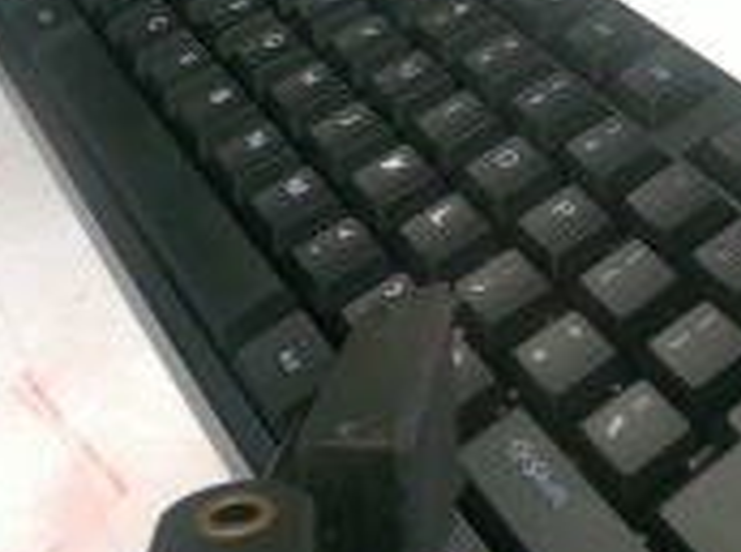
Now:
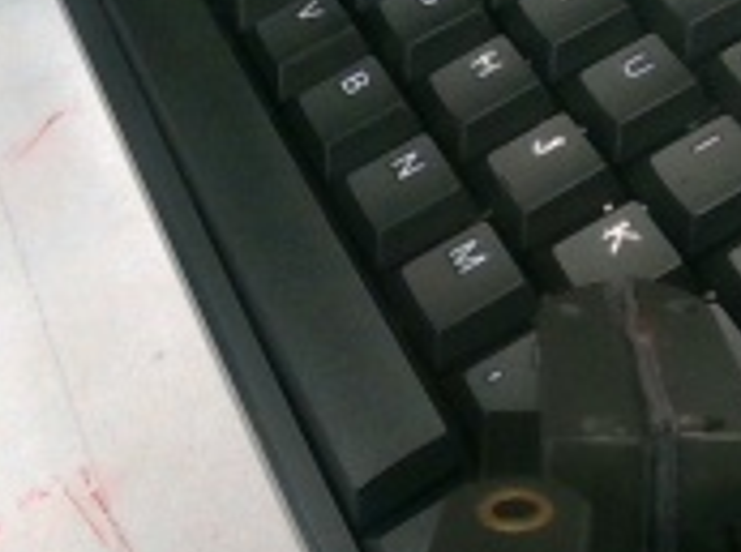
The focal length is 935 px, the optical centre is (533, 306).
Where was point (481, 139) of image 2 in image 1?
[307, 123]
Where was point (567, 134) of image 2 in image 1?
[362, 113]
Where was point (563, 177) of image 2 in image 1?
[359, 137]
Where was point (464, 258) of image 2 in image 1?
[294, 188]
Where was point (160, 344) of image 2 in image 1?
[81, 289]
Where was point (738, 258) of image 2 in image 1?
[470, 170]
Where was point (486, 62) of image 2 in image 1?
[309, 77]
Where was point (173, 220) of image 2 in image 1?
[91, 195]
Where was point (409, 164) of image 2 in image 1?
[256, 140]
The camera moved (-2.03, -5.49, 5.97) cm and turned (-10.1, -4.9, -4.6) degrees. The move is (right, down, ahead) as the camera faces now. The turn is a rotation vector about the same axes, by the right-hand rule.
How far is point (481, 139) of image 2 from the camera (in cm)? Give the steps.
In image 1: (307, 123)
Lens distortion: small
Corrected for the turn = (307, 123) rotated by (10.1, 4.9, 4.6) degrees = (403, -67)
Disparity in y = -67 - 139 = -206 px
Pixels from centre = -67 - 306 = -373 px
Depth = (focal length * move down - pixels from centre * move ahead) / disparity = (935 * (-5.49) - (-373) * 5.97) / (-206) = (-5133.15 - (-2226.81)) / (-206) = -2906.34 / (-206) = 14.1 cm
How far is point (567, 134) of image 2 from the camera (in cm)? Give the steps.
In image 1: (362, 113)
Lens distortion: small
Corrected for the turn = (362, 113) rotated by (10.1, 4.9, 4.6) degrees = (460, -75)
Disparity in y = -75 - 134 = -209 px
Pixels from centre = -75 - 306 = -381 px
Depth = (focal length * move down - pixels from centre * move ahead) / disparity = (935 * (-5.49) - (-381) * 5.97) / (-209) = (-5133.15 - (-2274.57)) / (-209) = -2858.58 / (-209) = 13.7 cm
